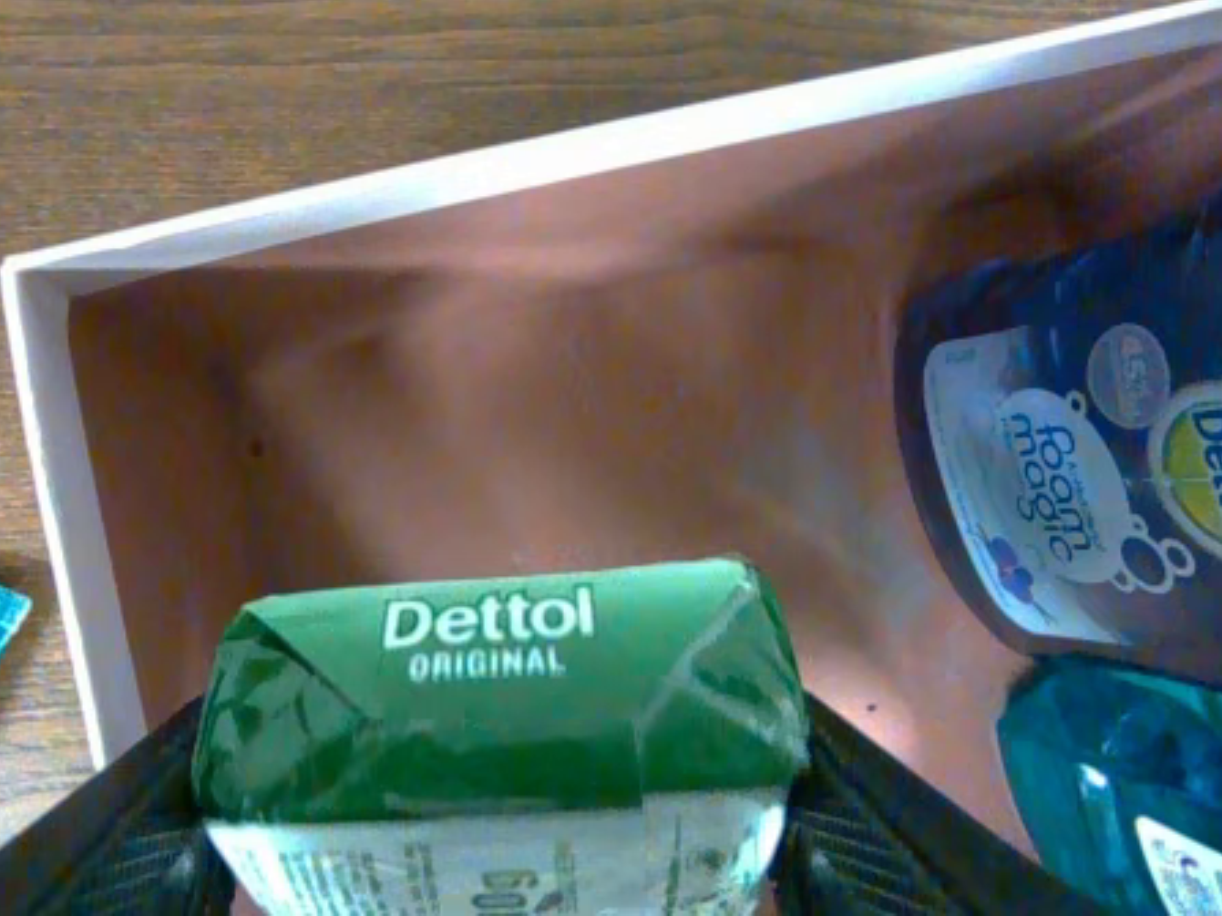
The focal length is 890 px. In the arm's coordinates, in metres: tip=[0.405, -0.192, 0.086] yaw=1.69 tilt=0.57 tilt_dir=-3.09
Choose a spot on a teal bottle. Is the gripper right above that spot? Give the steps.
Teal bottle: at (1198, 802)
Spot straight below the gripper: (502, 740)
Gap right in the image ≈ 0.109 m
Gap up in the image ≈ -0.019 m
Image right, in the arm's axes = (cos(yaw), sin(yaw)) = (cos(1.69), sin(1.69)) = (-0.119, 0.993)
Image up, in the arm's axes = (-sin(yaw), cos(yaw)) = (-0.993, -0.119)
Move = gap right * image right + gap up * image up = 0.109 * (-0.119, 0.993) + (-0.019) * (-0.993, -0.119) = (0.006, 0.110) m
New position = tip + move = (0.405, -0.192) + (0.006, 0.110) = (0.411, -0.082) m
Length of the move = sqrt(0.006^2 + 0.110^2) = 0.110 m
Lined up (within 0.02 m)? 0.110 >= 0.02, so no
